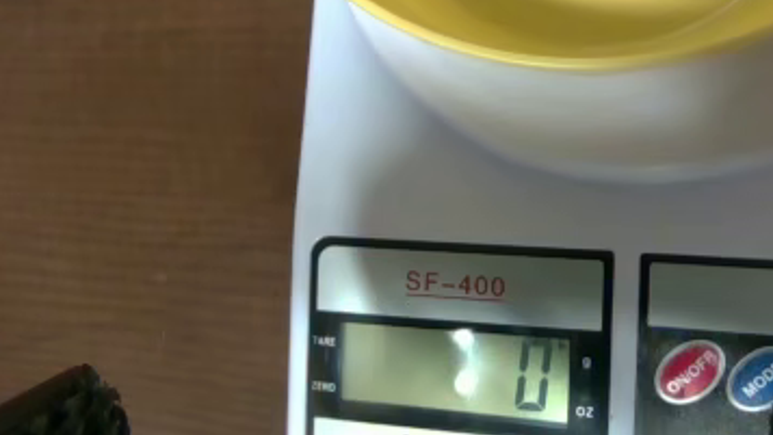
(1) Does the TCP fall short of the red button after 1 in along its heading? Return JSON.
Solution: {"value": true}
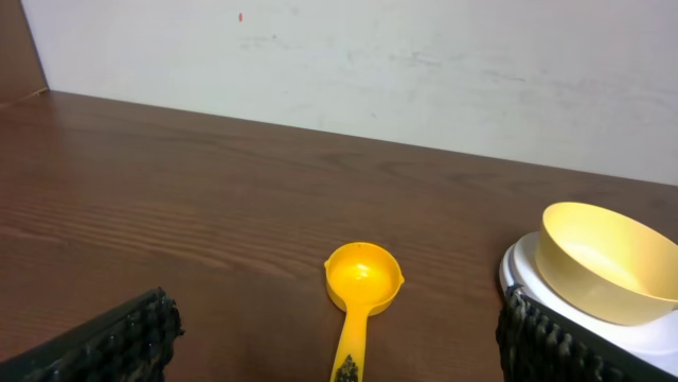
(2) Does the TCP fall short of the pale yellow bowl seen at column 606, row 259 after 18 in along its heading? Return JSON.
Solution: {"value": false}
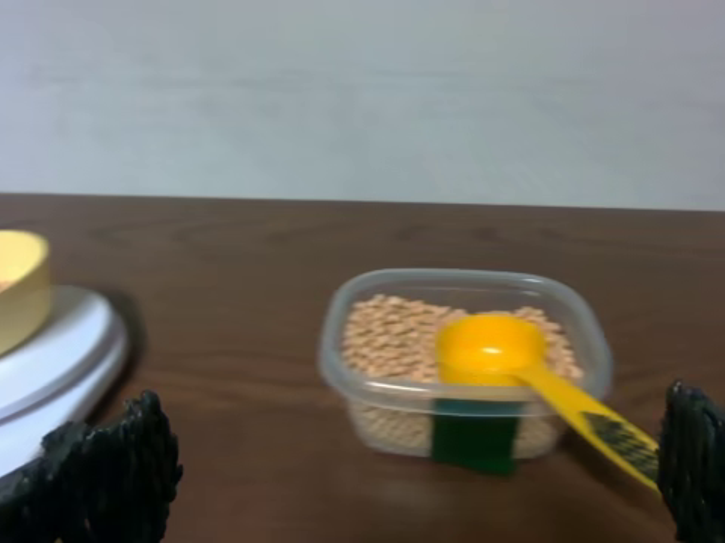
(3) Does the TCP fall short of the scale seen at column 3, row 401 after 10 in along its heading? Return JSON.
Solution: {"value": false}
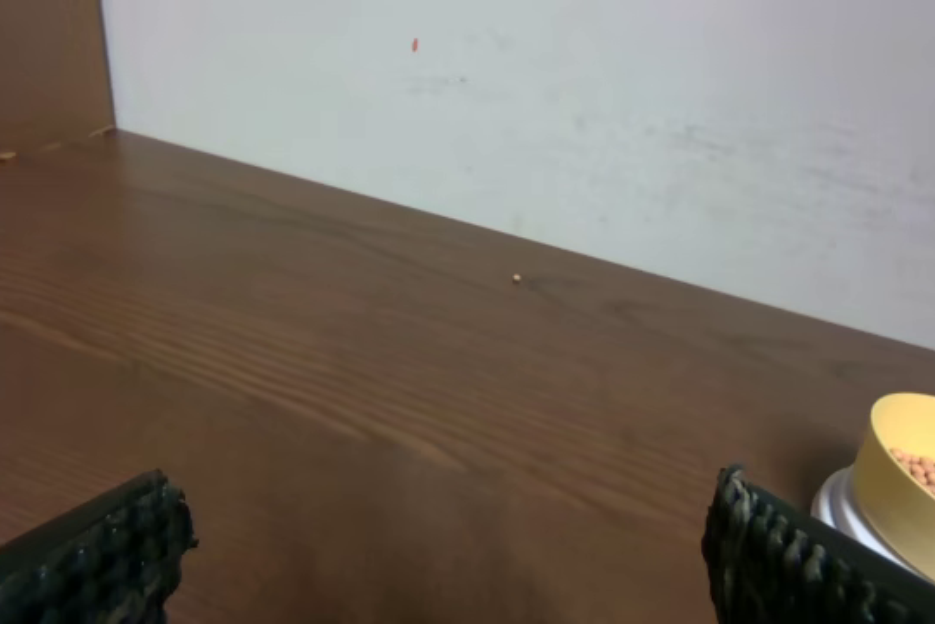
(4) Does the TCP fall short of the pale yellow bowl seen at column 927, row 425 after 16 in along its heading? Return JSON.
Solution: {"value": false}
